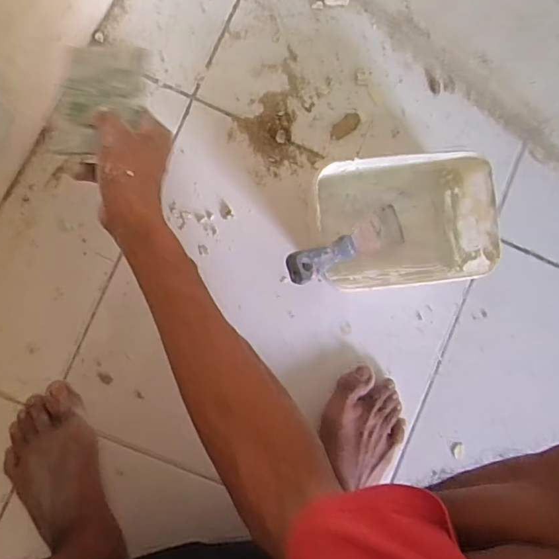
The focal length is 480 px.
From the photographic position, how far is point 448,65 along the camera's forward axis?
22.91 inches

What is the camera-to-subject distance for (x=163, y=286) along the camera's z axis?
377mm

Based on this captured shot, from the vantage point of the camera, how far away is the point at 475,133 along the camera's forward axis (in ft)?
1.99

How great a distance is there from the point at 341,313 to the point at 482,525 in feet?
0.99

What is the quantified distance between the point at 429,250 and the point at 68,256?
0.43 meters

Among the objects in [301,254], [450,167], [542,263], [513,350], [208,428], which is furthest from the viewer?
[513,350]

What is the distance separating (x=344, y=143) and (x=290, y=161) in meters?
0.07

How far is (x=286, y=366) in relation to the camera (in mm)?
572

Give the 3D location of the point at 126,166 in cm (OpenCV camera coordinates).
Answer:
(-12.2, -9.1, 37.5)

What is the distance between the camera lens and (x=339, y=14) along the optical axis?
574 mm

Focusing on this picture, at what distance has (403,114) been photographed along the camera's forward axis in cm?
58.3

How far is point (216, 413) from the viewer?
362 mm

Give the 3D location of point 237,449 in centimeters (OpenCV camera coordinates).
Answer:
(-3.0, 12.1, 35.1)

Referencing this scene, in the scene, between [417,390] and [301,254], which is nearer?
[301,254]

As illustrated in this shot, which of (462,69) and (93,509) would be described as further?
(462,69)

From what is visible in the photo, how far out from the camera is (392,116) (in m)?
0.58

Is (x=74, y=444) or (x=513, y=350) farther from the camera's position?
(x=513, y=350)

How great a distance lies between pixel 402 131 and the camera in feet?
1.92

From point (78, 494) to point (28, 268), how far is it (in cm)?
25.0

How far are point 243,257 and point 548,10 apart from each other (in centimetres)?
39.2

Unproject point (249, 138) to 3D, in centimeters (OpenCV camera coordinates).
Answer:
(-3.6, -16.9, 56.5)

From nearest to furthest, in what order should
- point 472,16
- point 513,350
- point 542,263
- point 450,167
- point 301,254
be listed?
1. point 301,254
2. point 472,16
3. point 450,167
4. point 542,263
5. point 513,350

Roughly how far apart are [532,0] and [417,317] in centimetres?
34.8
